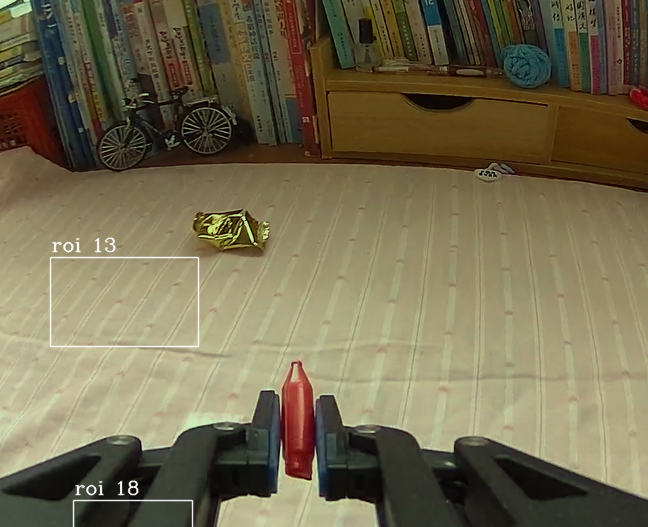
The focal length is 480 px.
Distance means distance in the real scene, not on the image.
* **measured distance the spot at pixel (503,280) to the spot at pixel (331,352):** 0.148m
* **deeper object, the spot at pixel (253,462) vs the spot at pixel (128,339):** the spot at pixel (128,339)
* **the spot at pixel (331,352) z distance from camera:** 0.323m
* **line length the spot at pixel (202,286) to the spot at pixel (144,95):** 0.272m
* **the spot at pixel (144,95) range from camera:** 0.515m
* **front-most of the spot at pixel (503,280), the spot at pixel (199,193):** the spot at pixel (503,280)
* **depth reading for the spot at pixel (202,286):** 0.385m
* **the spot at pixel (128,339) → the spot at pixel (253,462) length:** 0.290m
